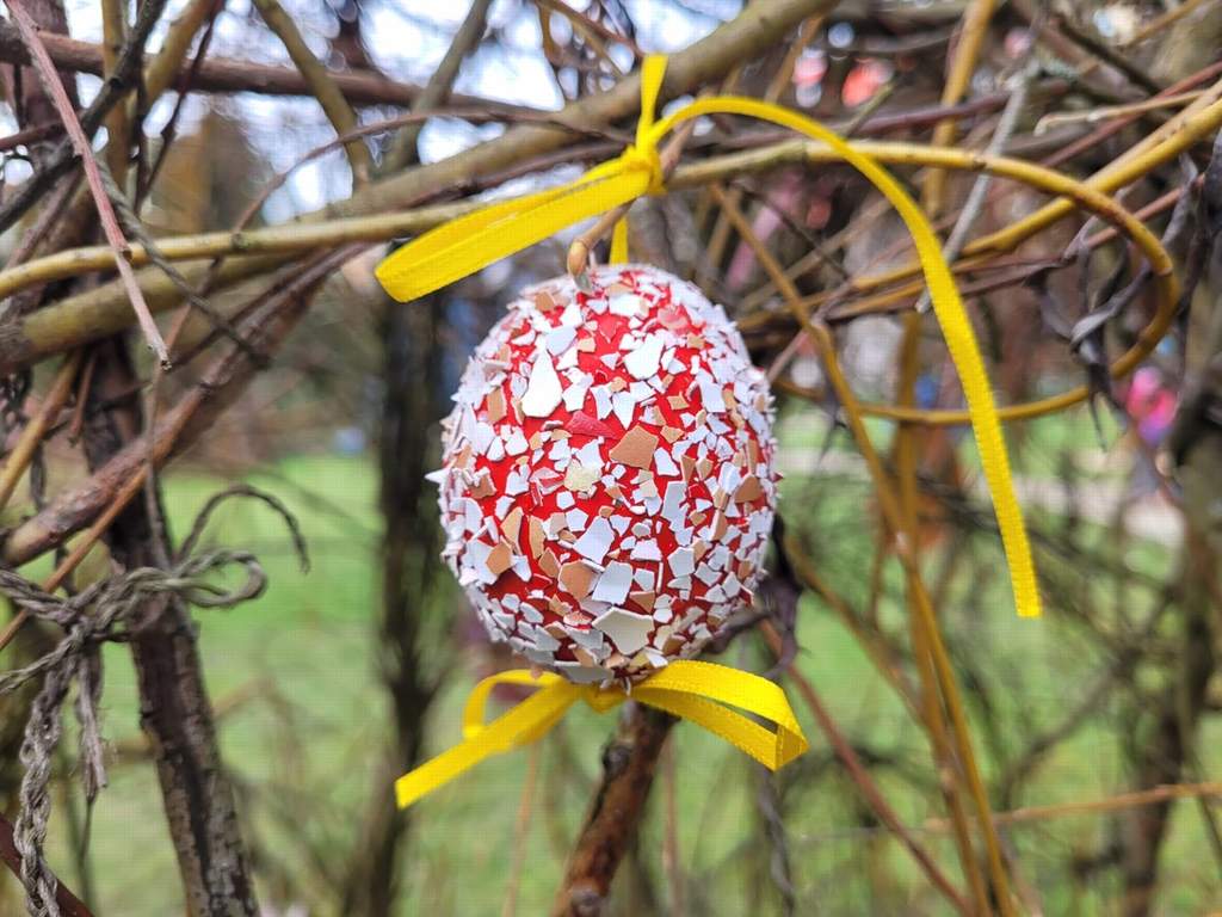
Q: What distance is the hanging easter egg ornament @ [634, 460] from the camera at? Say it as you would aloud.
A: twenty-one centimetres
Q: When you look at this photo, can you tell me which of the two, the surface at [711, 503] or the surface at [117, 137], is positioned farther away from the camera that took it?
A: the surface at [117, 137]
Q: How far is the surface at [752, 414] from where the picture was taken? Say it as you would aloud.
A: twenty-three centimetres
Q: Is the surface at [691, 454] less than 10 centimetres from the camera? Reply YES or NO.
A: NO
